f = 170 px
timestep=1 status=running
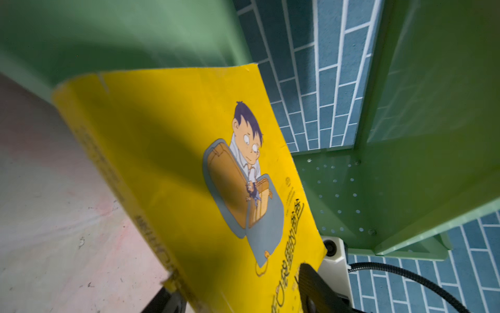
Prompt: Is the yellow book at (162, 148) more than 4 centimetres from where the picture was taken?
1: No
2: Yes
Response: 2: Yes

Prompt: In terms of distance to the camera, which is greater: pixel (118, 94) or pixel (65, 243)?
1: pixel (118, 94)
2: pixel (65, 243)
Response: 2: pixel (65, 243)

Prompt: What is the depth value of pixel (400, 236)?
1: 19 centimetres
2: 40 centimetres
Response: 1: 19 centimetres

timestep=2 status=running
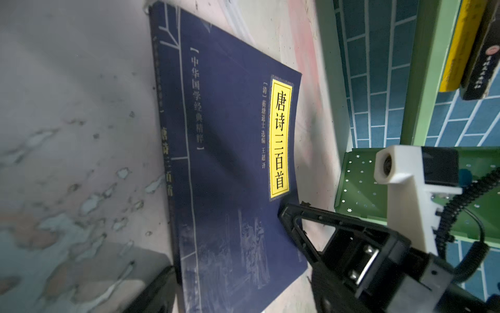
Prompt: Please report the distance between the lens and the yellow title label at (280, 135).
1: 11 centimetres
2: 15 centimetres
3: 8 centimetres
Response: 2: 15 centimetres

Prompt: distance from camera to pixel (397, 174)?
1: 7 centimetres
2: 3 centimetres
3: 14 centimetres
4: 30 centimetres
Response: 3: 14 centimetres

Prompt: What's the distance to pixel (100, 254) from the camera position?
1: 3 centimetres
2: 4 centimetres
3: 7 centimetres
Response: 3: 7 centimetres

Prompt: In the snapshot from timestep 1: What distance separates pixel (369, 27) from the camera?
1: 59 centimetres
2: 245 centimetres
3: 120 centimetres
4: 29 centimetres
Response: 4: 29 centimetres

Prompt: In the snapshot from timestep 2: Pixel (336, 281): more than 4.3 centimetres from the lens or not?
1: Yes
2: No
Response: 1: Yes

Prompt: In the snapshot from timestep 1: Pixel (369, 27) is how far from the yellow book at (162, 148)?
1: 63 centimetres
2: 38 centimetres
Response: 2: 38 centimetres

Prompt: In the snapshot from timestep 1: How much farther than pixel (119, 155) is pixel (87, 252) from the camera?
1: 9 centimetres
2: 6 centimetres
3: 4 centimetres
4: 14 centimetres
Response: 1: 9 centimetres

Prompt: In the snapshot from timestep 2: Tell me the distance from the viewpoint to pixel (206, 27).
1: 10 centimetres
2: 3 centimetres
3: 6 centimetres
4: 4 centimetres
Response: 1: 10 centimetres

